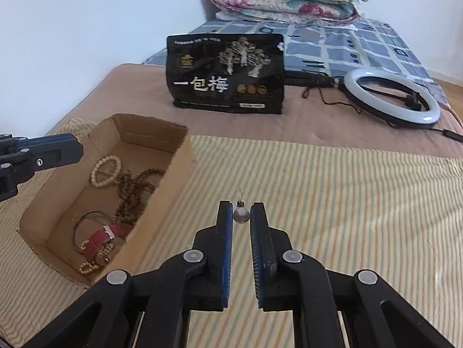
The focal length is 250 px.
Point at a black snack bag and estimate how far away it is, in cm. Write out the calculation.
Pixel: (215, 72)
Opposite edges: (224, 33), (224, 111)
Apparent size = 111 - 33 = 78 px
Actual size: about 15.1 cm
Distance = focal length * actual size / apparent size = 250 * 15.1 / 78 = 48.4 cm
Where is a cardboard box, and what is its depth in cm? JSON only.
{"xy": [144, 142], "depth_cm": 40.6}
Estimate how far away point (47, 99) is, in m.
0.48
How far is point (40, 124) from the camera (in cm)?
47.1
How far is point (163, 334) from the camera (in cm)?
4.5
